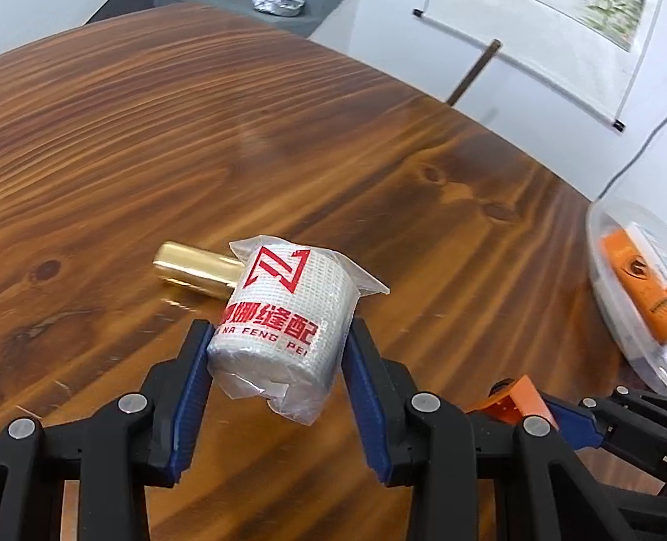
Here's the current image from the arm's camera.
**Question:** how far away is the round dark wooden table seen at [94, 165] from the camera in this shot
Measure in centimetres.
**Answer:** 24.1 centimetres

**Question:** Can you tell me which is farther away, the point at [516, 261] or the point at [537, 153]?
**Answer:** the point at [537, 153]

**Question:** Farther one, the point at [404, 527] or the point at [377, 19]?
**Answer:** the point at [377, 19]

